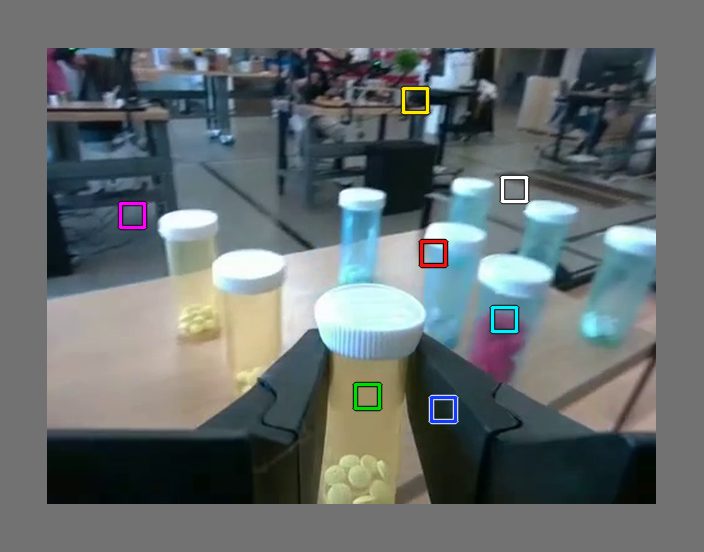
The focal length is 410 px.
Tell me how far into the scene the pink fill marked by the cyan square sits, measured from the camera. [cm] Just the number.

17.0

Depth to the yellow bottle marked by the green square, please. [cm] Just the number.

10.0

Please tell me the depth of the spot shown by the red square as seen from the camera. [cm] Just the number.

19.8

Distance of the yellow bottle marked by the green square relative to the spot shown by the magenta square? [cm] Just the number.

357.6

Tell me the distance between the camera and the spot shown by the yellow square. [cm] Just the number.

387.4

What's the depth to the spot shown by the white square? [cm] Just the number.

434.0

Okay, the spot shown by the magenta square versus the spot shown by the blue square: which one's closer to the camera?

spot shown by the blue square

